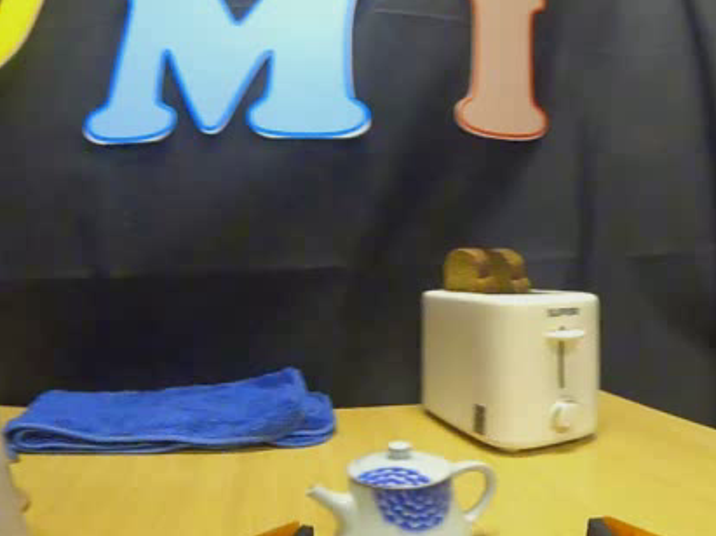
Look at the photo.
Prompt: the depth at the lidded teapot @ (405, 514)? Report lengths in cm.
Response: Its depth is about 27.9cm.

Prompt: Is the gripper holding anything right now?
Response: No, it looks empty.

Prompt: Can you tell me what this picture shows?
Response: A wooden table holds a folded blue cloth, a white and blue teapot and a white toaster with bread in it, in front of a dark curtain with big colourful letters.

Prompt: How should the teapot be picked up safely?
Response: Grip it gently by its handle and keep it level so the lid doesn't slide off.

